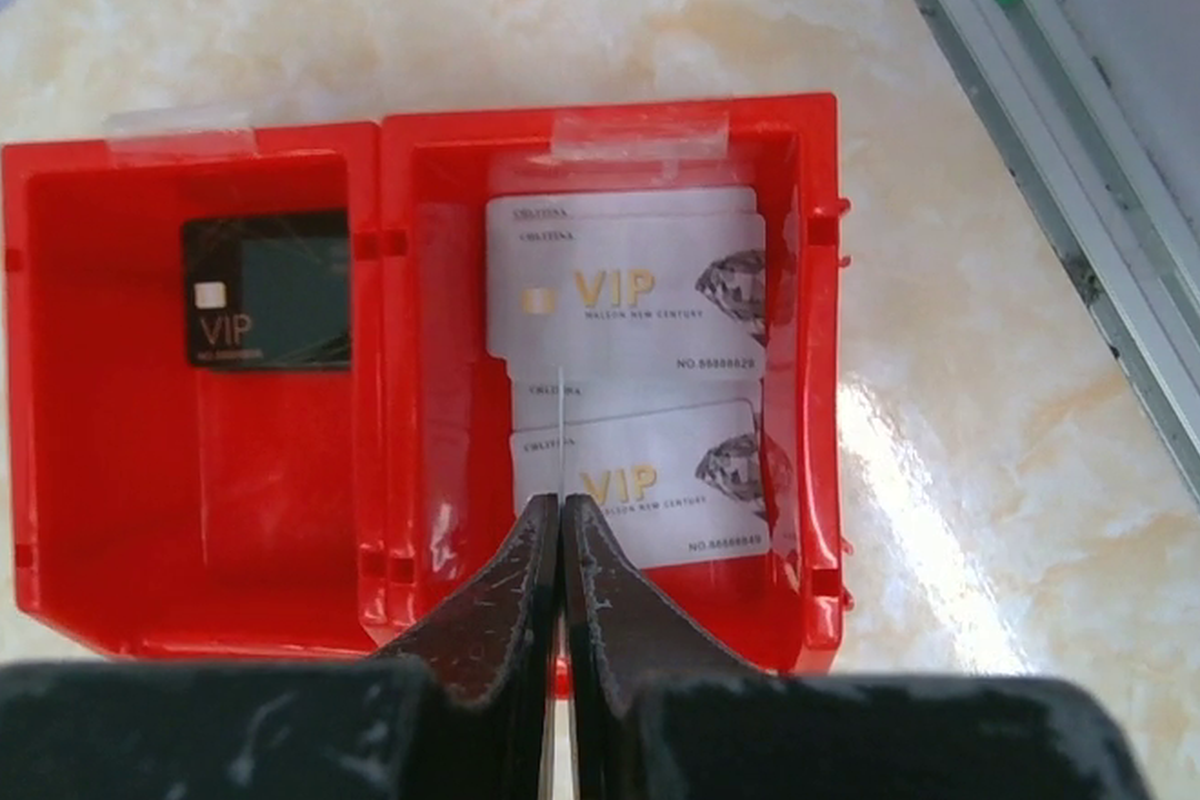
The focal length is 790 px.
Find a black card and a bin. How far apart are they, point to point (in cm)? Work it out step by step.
Black card: at (268, 288), depth ≈ 28.1 cm
Bin: at (106, 484), depth ≈ 26.1 cm
Offset in the image plane ≈ 8.3 cm
Depth offset = 28.1 − 26.1 = 2.0 cm
Total distance = √(offset in the image plane² + depth offset²) = √(8.3² + 2.0²) = 8.5 cm
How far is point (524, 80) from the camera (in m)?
0.286
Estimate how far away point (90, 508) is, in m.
0.255
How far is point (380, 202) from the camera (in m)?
0.214
